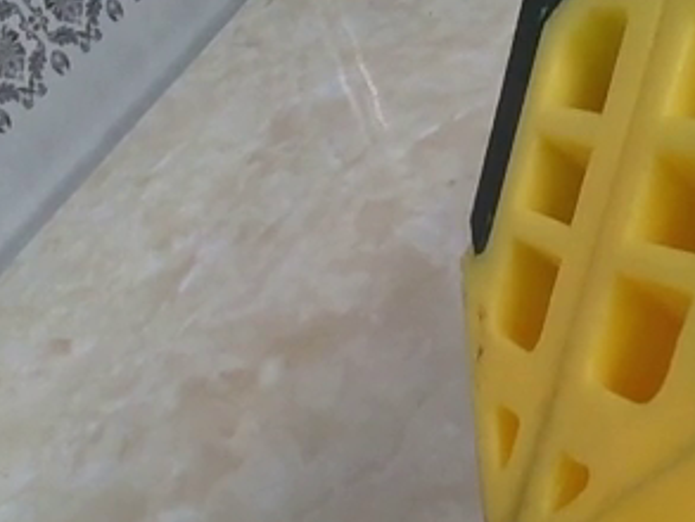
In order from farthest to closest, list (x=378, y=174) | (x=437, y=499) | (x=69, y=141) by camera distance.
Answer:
1. (x=69, y=141)
2. (x=378, y=174)
3. (x=437, y=499)

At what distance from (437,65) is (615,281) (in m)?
0.518

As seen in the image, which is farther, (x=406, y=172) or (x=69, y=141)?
(x=69, y=141)

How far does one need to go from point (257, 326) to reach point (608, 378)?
390mm

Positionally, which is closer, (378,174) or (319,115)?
(378,174)

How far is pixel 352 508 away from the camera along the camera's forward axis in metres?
0.366

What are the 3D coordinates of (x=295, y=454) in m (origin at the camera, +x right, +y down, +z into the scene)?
(-0.022, 0.082, 0.397)

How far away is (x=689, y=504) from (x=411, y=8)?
1.967 feet

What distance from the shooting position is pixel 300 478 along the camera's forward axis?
1.271 feet

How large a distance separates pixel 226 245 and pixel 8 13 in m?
0.220

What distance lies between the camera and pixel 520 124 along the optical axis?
0.101 m

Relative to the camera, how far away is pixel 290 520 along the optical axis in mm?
373

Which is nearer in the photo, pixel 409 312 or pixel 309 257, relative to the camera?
pixel 409 312

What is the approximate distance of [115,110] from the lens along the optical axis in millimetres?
679

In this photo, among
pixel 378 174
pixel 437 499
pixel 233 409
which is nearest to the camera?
pixel 437 499

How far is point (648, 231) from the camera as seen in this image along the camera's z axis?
8.0cm

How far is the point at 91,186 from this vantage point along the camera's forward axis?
0.612m

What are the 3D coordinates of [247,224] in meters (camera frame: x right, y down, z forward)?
(-0.053, -0.019, 0.530)

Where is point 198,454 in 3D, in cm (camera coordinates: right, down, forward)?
(-6.5, 8.6, 41.7)

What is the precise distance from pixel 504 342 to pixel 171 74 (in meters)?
0.635

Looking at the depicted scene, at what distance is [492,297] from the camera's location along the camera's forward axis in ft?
0.328

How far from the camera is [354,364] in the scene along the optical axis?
0.424 metres

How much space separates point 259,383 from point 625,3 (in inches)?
14.32
